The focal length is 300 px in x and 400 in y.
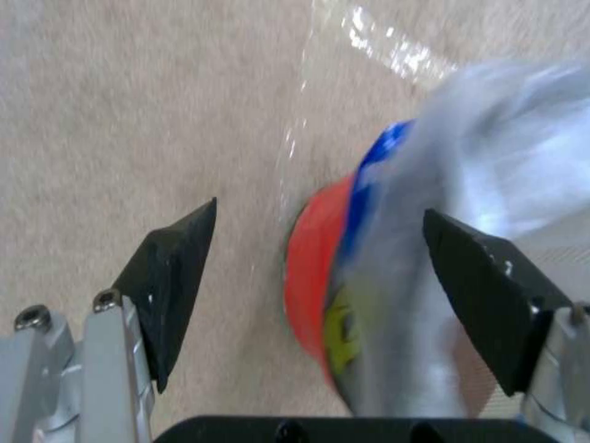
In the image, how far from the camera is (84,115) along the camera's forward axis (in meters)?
0.35

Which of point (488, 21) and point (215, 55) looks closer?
point (215, 55)

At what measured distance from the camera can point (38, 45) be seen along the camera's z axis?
0.35m

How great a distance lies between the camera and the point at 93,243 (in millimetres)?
354

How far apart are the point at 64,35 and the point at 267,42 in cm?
24.0

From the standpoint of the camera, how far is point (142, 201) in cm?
36.5

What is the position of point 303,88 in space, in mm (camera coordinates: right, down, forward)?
(12, -133, 402)

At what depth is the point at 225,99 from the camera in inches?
15.10

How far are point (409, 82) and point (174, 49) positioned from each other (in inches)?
12.61

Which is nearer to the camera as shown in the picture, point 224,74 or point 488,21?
point 224,74

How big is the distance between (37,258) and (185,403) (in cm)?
21.4

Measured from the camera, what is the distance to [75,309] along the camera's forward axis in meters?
0.35

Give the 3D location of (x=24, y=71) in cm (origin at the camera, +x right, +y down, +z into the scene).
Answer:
(-31.4, -13.0, 34.3)

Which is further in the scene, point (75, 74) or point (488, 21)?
point (488, 21)

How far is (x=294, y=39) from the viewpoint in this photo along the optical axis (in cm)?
39.9

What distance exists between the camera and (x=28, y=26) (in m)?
0.34

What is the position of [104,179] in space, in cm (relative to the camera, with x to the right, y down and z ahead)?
(-22.9, -3.8, 35.7)

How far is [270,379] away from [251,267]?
11.3 centimetres

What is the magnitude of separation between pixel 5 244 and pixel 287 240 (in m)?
0.33

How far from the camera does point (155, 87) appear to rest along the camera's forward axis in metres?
0.37

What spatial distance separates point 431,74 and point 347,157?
160mm
